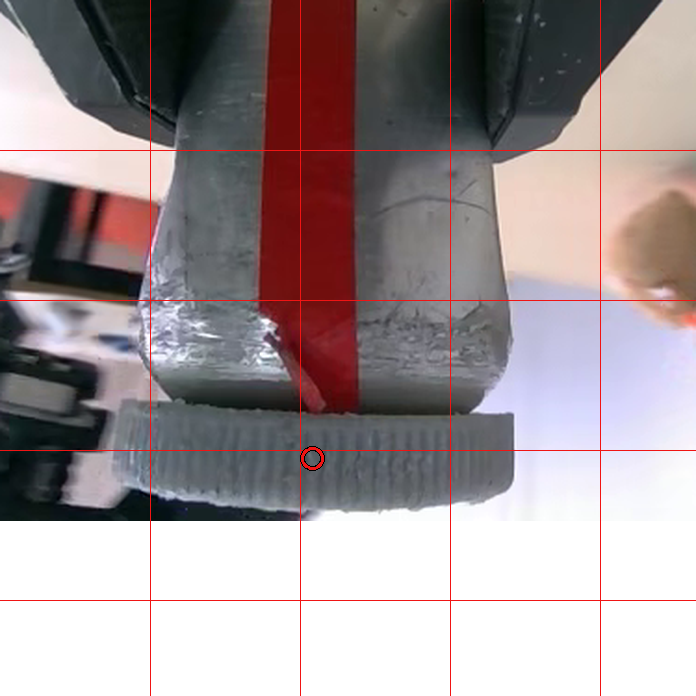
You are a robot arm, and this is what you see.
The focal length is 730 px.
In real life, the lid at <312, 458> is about 4.2 cm long.
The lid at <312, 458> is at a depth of 7.0 cm.
